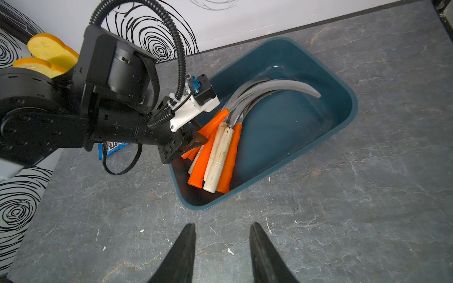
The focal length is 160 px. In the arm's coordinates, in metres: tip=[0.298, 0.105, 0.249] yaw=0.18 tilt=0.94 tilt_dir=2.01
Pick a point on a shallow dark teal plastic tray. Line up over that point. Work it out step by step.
Shallow dark teal plastic tray: pixel (294, 137)
Where the gripper would land: (264, 224)
Offset right in the picture ≈ 0.077 m
Offset up in the picture ≈ 0.154 m
Picture right, in the arm's axes = (cos(yaw), sin(yaw)) = (cos(0.18), sin(0.18)) = (0.984, 0.179)
Picture up, in the arm's axes = (-sin(yaw), cos(yaw)) = (-0.179, 0.984)
Move = offset right * picture right + offset up * picture up = 0.077 * (0.984, 0.179) + 0.154 * (-0.179, 0.984) = (0.048, 0.165) m
Goal = tip + move = (0.298, 0.105) + (0.048, 0.165) = (0.346, 0.270) m
Distance to move = sqrt(0.048^2 + 0.165^2) = 0.172 m
Lined up to begin with (within 0.02 m)? 0.172 >= 0.02, so no
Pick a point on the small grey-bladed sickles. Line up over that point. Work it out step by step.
Small grey-bladed sickles: pixel (220, 151)
Where the gripper would land: (264, 224)
Offset right in the picture ≈ -0.067 m
Offset up in the picture ≈ 0.120 m
Picture right, in the arm's axes = (cos(yaw), sin(yaw)) = (cos(0.18), sin(0.18)) = (0.984, 0.179)
Picture up, in the arm's axes = (-sin(yaw), cos(yaw)) = (-0.179, 0.984)
Move = offset right * picture right + offset up * picture up = -0.067 * (0.984, 0.179) + 0.120 * (-0.179, 0.984) = (-0.087, 0.106) m
Goal = tip + move = (0.298, 0.105) + (-0.087, 0.106) = (0.211, 0.211) m
Distance to move = sqrt((-0.087)^2 + 0.106^2) = 0.137 m
Lined up to begin with (within 0.02 m)? 0.137 >= 0.02, so no
